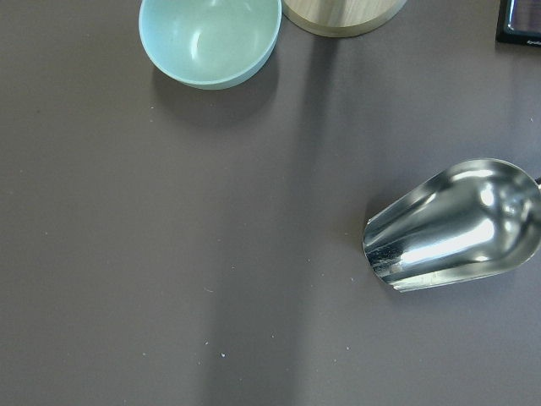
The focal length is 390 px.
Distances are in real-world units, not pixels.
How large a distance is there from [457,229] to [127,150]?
33.1cm

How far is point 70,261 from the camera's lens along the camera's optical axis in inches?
15.91

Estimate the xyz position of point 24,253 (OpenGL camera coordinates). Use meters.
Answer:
(-0.260, -0.054, -0.411)

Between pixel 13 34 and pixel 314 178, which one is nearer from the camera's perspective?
pixel 314 178

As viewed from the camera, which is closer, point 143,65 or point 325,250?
point 325,250

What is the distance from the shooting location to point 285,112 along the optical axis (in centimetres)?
39.9

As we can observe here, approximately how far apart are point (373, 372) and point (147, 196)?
0.28 meters

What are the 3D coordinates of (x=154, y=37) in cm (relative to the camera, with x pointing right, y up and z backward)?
(-11.4, 15.9, -37.8)

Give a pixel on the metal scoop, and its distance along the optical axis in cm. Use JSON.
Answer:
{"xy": [452, 224], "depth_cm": 33.3}

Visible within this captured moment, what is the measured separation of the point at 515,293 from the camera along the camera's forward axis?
35.1 cm

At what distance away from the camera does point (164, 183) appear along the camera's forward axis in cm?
40.4

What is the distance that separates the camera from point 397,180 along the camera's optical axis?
0.38 m

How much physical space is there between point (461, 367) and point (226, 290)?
226 millimetres

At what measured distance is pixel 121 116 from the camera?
0.42m

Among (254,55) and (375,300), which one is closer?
(375,300)

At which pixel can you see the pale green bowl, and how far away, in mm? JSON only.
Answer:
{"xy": [210, 38], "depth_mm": 410}

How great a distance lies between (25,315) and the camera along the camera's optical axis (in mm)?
402

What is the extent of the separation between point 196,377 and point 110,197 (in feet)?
0.66

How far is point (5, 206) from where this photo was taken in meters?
0.42
